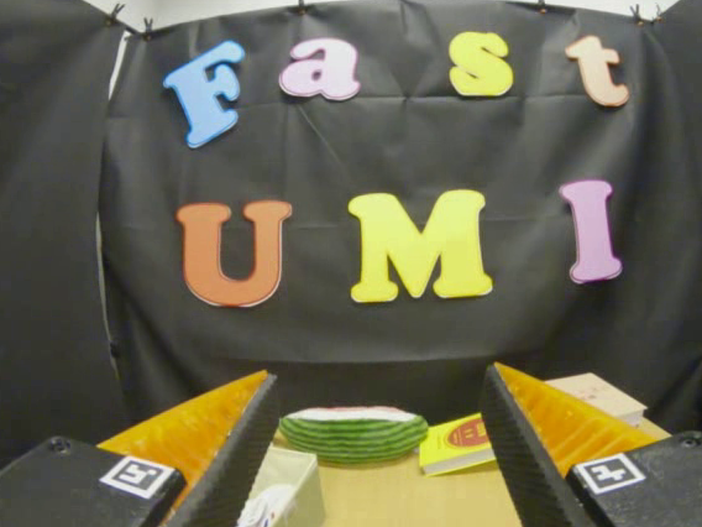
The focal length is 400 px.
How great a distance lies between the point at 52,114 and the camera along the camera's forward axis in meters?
0.784

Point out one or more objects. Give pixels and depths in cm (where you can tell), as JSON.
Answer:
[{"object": "pale see-through storage box", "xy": [291, 523]}, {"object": "small cardboard box", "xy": [600, 395], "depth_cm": 70.6}, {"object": "flat yellow packet", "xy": [456, 445], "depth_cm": 70.4}]

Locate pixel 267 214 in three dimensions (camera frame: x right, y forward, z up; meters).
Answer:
(-0.217, 1.010, 0.141)

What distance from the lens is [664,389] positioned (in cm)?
89.3

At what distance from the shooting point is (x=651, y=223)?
2.982ft

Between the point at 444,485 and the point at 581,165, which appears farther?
the point at 581,165

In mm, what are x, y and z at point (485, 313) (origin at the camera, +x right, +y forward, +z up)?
(331, 952, -150)

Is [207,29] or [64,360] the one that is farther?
[207,29]

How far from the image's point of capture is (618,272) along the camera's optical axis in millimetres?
922

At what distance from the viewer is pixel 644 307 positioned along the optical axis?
3.002 feet

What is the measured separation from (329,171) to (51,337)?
36.51 inches

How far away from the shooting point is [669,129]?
865 millimetres

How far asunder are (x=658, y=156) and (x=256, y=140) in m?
1.190

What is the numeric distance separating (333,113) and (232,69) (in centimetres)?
37.4

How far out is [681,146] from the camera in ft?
2.813

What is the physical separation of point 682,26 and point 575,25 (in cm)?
42.8

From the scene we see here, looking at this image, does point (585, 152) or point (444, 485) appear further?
point (585, 152)

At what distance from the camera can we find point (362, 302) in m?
0.982
